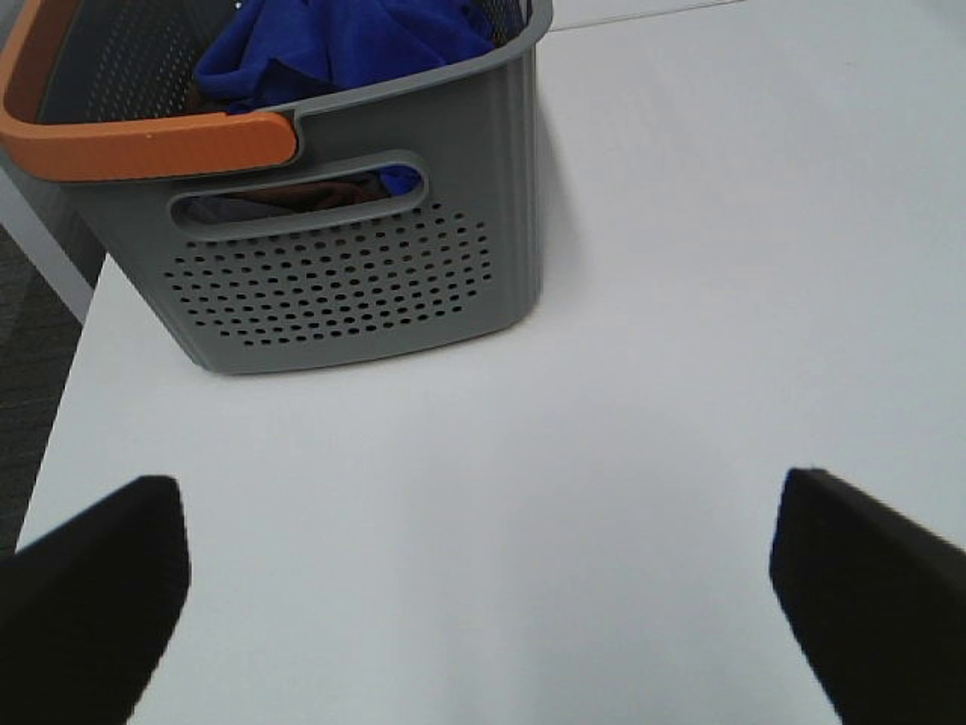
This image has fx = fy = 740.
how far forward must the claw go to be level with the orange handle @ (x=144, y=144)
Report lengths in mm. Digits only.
219
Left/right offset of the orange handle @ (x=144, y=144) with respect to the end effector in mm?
136 to the left
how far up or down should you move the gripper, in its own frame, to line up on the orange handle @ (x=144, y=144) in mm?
34 up
